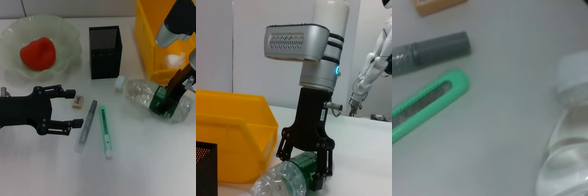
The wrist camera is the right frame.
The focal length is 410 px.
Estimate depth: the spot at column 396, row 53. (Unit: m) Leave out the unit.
0.238

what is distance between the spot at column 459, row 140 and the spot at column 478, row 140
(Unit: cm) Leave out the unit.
1.1

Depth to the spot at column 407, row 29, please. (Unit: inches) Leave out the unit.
10.0

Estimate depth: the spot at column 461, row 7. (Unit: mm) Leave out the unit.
255

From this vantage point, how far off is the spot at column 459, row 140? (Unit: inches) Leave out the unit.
9.0

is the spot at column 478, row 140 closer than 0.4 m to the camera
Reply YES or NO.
YES

